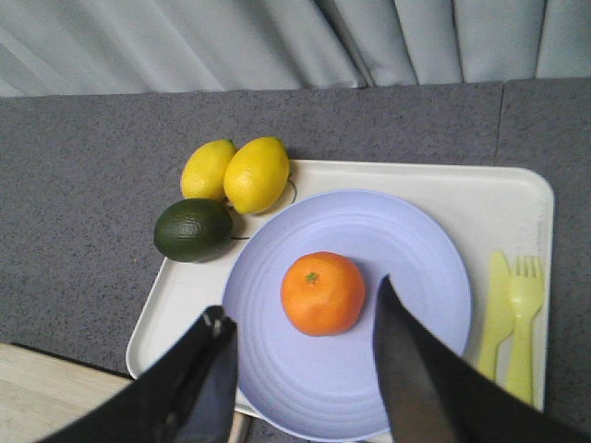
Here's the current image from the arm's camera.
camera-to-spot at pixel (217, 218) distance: 45.3 cm
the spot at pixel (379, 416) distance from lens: 34.9 cm
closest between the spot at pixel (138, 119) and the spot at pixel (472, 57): The spot at pixel (472, 57)
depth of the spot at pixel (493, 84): 48.0 cm
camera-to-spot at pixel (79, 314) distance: 51.8 cm
